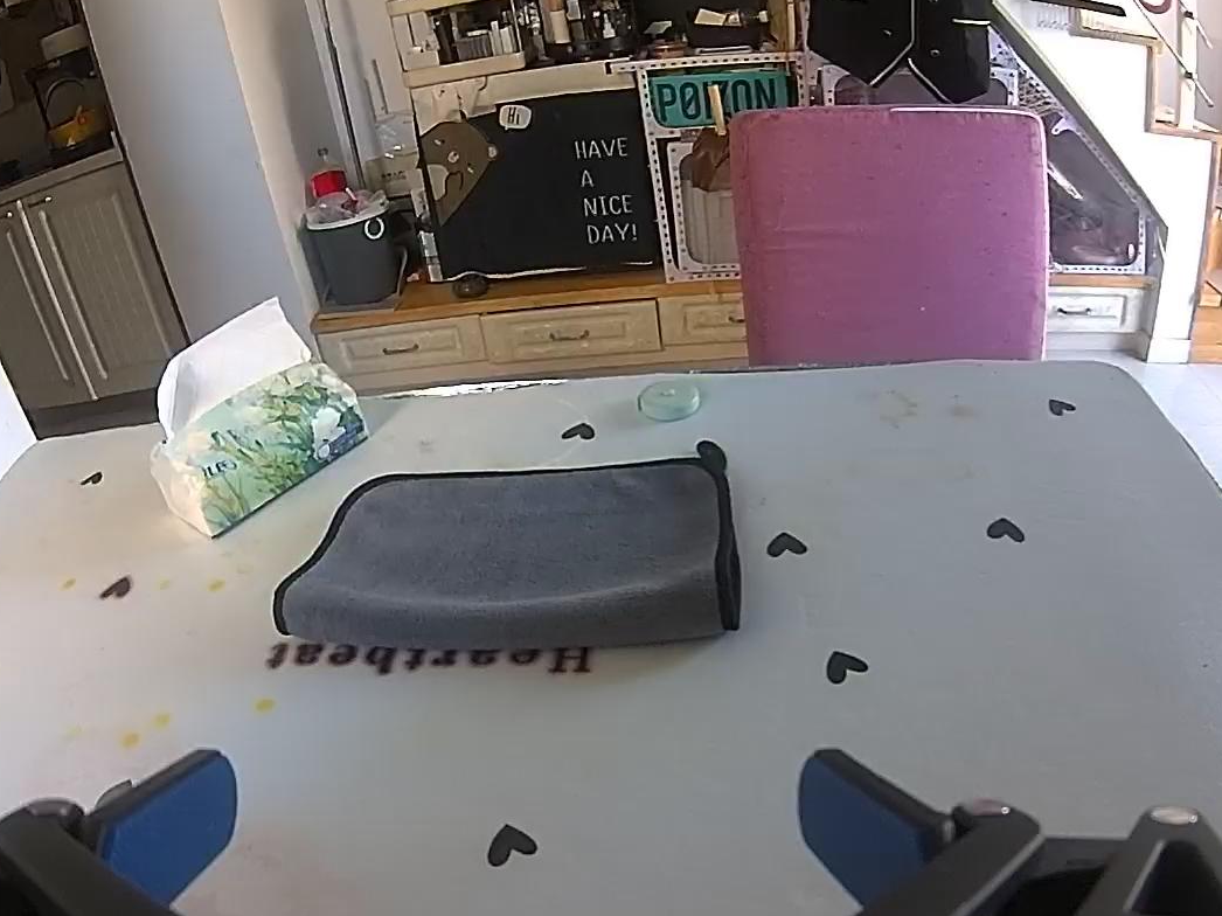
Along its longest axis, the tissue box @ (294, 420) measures 0.181 metres.
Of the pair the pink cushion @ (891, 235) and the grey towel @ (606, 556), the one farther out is the pink cushion.
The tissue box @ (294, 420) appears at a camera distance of 0.702 metres.
